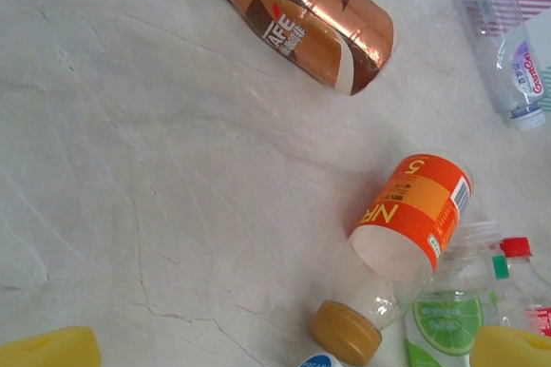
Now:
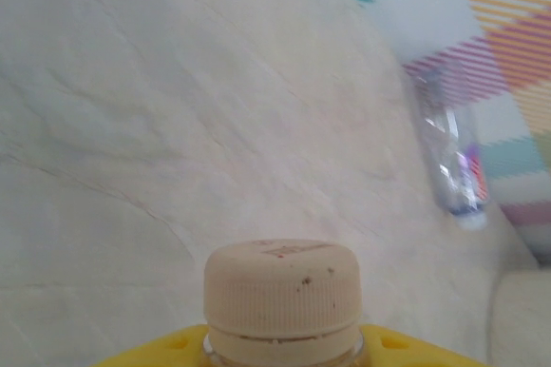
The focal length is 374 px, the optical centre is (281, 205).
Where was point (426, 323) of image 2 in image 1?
[491, 206]
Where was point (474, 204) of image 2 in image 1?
[530, 100]
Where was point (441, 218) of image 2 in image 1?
[500, 125]
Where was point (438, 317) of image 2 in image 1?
[504, 207]
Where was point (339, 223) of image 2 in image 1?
[404, 89]
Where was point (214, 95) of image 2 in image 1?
out of view
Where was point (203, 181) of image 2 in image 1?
hidden
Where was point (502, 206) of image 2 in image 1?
out of view
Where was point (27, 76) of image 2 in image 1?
out of view
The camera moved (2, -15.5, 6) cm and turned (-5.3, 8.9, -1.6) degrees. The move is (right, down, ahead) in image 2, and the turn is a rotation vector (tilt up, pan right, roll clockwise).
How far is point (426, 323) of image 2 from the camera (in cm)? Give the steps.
Same point in image 1: (491, 206)
Lens distortion: small
Without the rotation = (491, 206) rotated by (5.3, -8.9, 1.6) degrees = (421, 177)
Disparity in y = 177 - 323 = -146 px
Pixels from centre = 177 - 205 = -28 px
Depth = (focal length * move down - pixels from centre * move ahead) / disparity = (374 * (-15.5) - (-28) * 6) / (-146) = (-5797 - (-168)) / (-146) = -5629 / (-146) = 38.6 cm
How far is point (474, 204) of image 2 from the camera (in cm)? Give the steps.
Same point in image 1: (530, 100)
Lens distortion: small
Without the rotation = (530, 100) rotated by (5.3, -8.9, 1.6) degrees = (462, 78)
Disparity in y = 78 - 204 = -126 px
Pixels from centre = 78 - 205 = -127 px
Depth = (focal length * move down - pixels from centre * move ahead) / disparity = (374 * (-15.5) - (-127) * 6) / (-126) = (-5797 - (-762)) / (-126) = -5035 / (-126) = 40.0 cm
